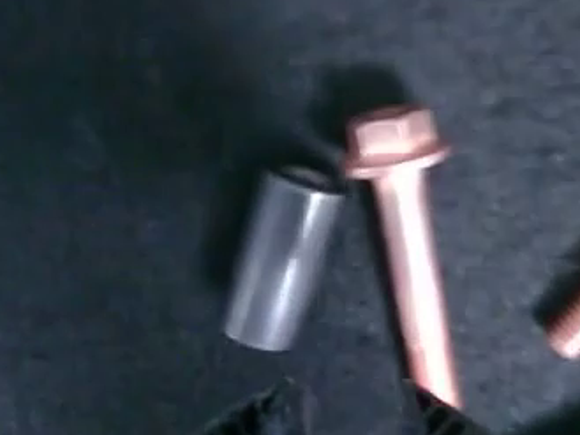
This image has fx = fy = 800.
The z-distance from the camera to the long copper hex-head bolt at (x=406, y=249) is 16.6cm.
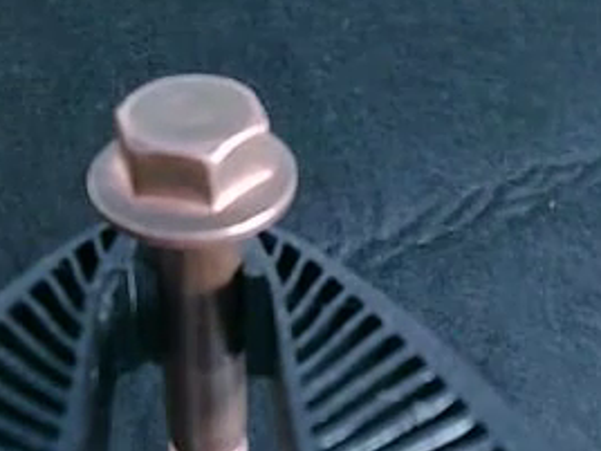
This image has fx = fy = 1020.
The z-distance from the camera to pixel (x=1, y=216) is 28.5cm.
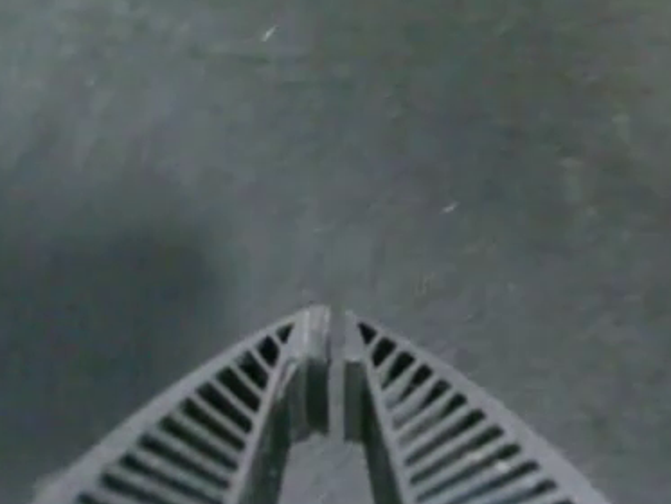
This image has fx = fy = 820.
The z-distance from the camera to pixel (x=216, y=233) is 17.9cm.
